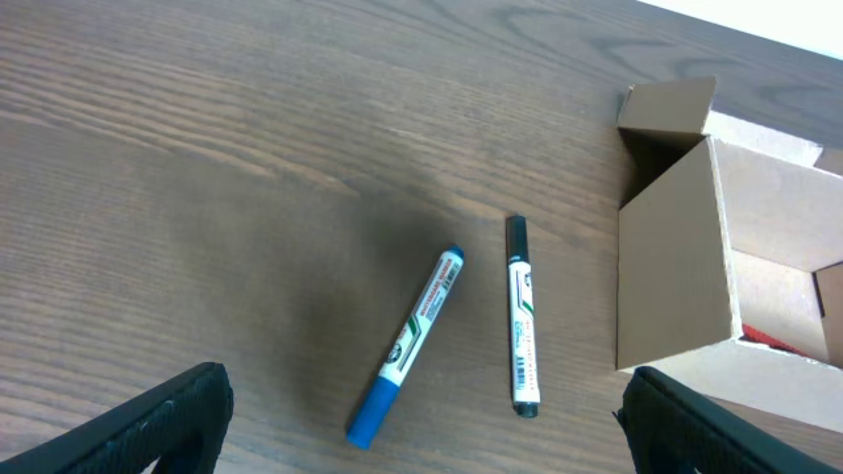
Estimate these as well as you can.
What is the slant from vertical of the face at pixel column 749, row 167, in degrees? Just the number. 4
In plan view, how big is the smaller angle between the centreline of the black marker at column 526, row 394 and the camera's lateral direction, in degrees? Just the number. 87
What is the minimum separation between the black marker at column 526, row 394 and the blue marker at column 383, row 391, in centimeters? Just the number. 3
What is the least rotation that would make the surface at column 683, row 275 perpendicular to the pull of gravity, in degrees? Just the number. 89
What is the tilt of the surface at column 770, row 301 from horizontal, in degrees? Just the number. 0
